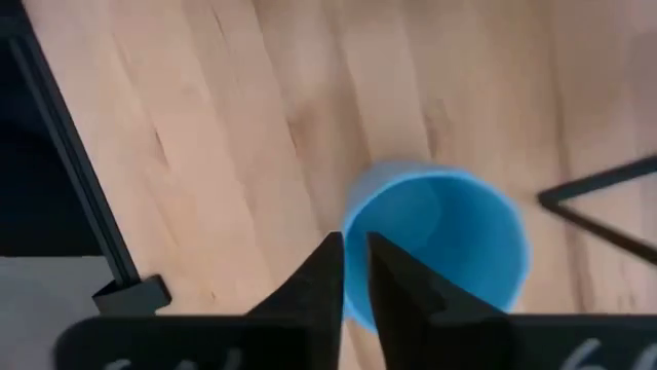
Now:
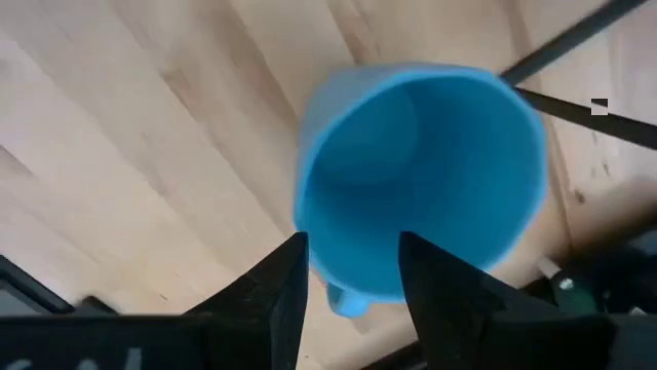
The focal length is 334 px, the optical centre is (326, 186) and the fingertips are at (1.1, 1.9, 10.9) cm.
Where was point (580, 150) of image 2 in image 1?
[609, 277]
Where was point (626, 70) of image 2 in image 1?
out of view
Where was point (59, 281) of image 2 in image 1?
[142, 254]
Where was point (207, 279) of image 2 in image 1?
[254, 289]
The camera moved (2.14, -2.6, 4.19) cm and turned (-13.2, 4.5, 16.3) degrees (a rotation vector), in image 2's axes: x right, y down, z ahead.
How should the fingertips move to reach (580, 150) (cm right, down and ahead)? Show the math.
Same point in image 1: (609, 277)
Lens distortion: small
With the camera's turn undone = (609, 277) rotated by (13.2, -4.5, -16.3) degrees = (567, 123)
Shift in y = 123 - 150 = -27 px
Pixels from centre = 123 - 186 = -63 px
Depth = (focal length × move down - pixels from centre × move ahead) / shift = (334 × (-2.6) - (-63) × 4.19) / (-27) = (-868.4 - (-263.97)) / (-27) = -604.43 / (-27) = 22.4 cm
Right of the camera ≈ 17.3 cm
Down from the camera ≈ -2.5 cm
From the fingertips = (right, down, depth) - fingertips = (17.3, -2.5, 22.4) - (1.1, 1.9, 10.9) = (16.2, -4.4, 11.5) cm
Is that point where the fingertips would close? no
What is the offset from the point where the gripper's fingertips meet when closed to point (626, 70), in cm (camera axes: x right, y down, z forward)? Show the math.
Same point in image 1: out of view, so can't triangulate
Depth by eye ≈ 20.2 cm
Right of the camera ≈ 18.4 cm
Down from the camera ≈ -7.1 cm
From the fingertips = (right, down, depth) - fingertips = (18.4, -7.1, 20.2) - (1.1, 1.9, 10.9) = (17.3, -9.0, 9.3) cm
Is that point where the fingertips would close? no
